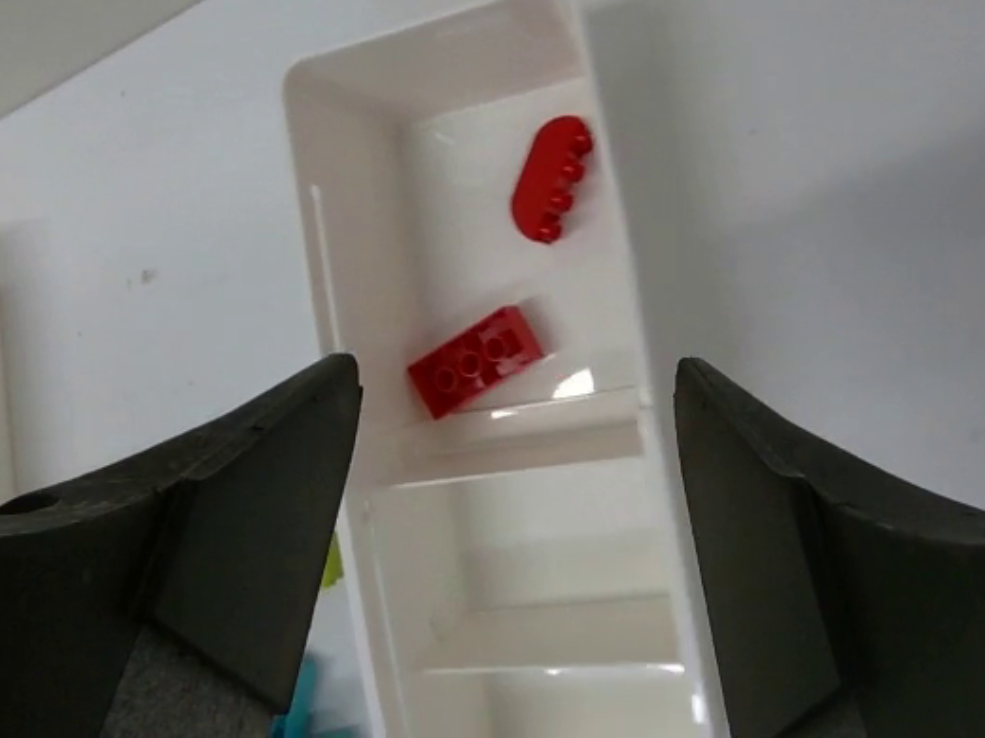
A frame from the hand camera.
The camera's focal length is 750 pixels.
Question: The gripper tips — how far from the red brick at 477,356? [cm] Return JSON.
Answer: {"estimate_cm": 23.0}

